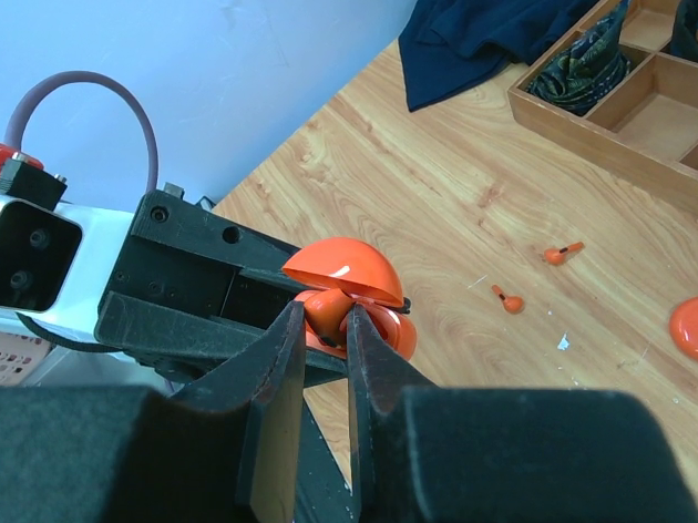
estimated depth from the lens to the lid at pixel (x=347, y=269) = 13.9 cm
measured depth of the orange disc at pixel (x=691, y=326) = 30.4 cm
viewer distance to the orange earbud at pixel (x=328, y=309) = 13.6 cm
